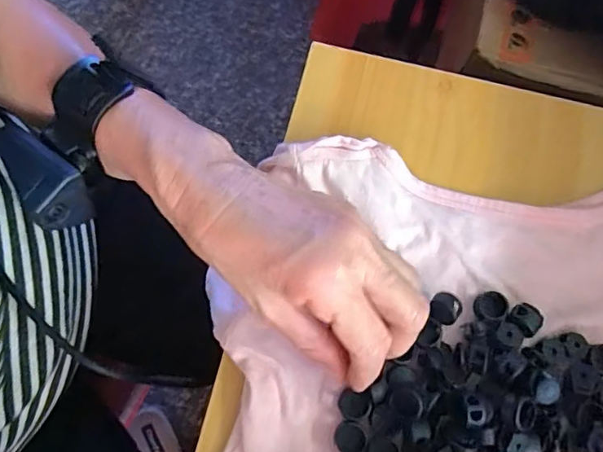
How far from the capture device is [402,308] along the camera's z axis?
239 mm

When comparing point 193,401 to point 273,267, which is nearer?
point 273,267

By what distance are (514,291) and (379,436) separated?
112 millimetres

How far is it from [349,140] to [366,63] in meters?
0.067

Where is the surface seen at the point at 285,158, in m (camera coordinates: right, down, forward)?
(-0.009, -0.040, 0.315)

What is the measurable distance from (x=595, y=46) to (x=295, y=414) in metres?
0.355

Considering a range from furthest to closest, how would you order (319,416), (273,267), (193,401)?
(193,401) → (319,416) → (273,267)

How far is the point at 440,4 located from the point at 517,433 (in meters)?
0.668

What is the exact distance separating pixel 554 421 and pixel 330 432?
115 mm

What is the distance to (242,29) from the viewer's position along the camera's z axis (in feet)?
3.121

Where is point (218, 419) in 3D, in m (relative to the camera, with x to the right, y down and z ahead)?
(-0.045, 0.106, 0.292)

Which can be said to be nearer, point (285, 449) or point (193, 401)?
point (285, 449)

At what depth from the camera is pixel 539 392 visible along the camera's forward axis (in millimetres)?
273

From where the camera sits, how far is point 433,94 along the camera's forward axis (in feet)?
1.142

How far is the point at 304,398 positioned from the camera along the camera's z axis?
0.289 m

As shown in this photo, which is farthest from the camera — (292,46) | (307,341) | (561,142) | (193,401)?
(292,46)

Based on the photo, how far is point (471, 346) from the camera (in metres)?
0.290

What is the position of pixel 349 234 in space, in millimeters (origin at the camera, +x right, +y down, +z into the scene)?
(21, 3, 229)

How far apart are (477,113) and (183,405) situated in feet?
2.060

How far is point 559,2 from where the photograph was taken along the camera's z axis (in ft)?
1.368

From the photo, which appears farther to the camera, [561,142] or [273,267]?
[561,142]

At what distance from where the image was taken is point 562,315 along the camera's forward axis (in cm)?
30.2

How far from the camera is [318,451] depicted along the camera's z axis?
0.283 m
